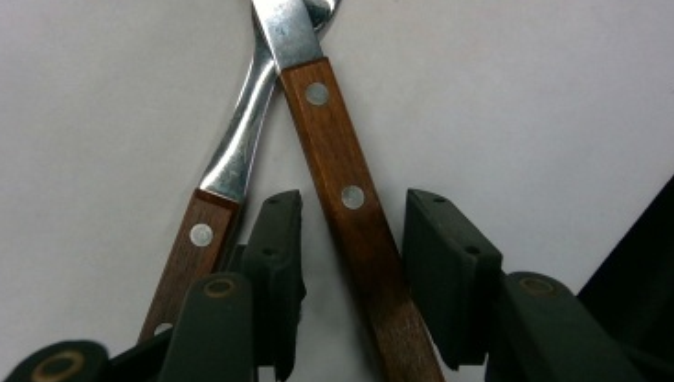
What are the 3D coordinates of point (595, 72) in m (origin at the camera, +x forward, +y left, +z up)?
(0.117, -0.074, 0.034)

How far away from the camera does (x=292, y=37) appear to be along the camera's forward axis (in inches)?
4.18

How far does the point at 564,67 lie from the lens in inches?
4.57

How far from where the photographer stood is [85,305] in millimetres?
107

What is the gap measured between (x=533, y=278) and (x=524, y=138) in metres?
0.057

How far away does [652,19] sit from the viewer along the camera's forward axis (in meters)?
0.118

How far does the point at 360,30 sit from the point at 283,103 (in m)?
0.030

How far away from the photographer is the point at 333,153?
0.101m

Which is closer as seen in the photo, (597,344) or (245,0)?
(597,344)

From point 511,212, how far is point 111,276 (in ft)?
0.372

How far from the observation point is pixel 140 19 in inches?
4.33

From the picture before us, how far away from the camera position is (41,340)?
0.347 ft

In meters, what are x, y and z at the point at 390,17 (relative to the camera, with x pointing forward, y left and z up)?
(0.114, -0.015, 0.049)

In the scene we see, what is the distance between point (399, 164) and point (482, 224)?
1.14 inches

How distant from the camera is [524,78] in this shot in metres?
0.115

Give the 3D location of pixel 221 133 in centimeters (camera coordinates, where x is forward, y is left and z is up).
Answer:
(11.0, 3.2, 1.6)

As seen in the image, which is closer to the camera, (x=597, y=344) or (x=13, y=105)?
(x=597, y=344)

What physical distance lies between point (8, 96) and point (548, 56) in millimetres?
153

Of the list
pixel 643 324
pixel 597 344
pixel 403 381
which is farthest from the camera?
pixel 643 324

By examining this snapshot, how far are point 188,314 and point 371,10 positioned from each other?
9.4 cm

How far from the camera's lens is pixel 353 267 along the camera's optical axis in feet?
0.329

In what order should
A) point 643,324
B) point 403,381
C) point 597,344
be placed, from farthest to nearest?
1. point 643,324
2. point 403,381
3. point 597,344
